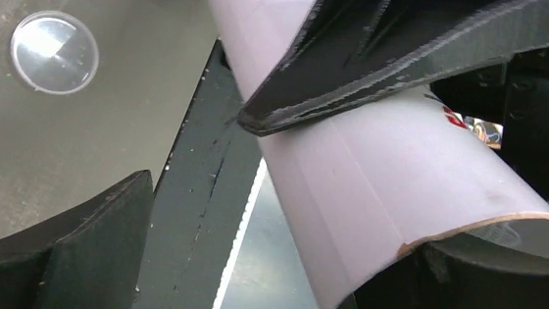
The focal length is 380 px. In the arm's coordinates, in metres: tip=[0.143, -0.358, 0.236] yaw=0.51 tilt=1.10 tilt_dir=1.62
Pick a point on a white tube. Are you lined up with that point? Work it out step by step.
White tube: pixel (374, 180)
Where the gripper would land, going straight down: (242, 180)
Error right in the image ≈ -0.011 m (measured in the arm's xy plane; from this camera angle, the point appears right of the landing spot)
Error up in the image ≈ 0.004 m
Image right, in the arm's axes = (cos(yaw), sin(yaw)) = (cos(0.51), sin(0.51)) = (0.873, 0.488)
Image up, in the arm's axes = (-sin(yaw), cos(yaw)) = (-0.488, 0.873)
Move = error right * image right + error up * image up = -0.011 * (0.873, 0.488) + 0.004 * (-0.488, 0.873) = (-0.012, -0.002) m
Goal = tip + move = (0.143, -0.358) + (-0.012, -0.002) = (0.131, -0.360) m
Distance to move = sqrt((-0.012)^2 + (-0.002)^2) = 0.012 m
Lined up (within 0.02 m)? 0.012 < 0.02, so yes
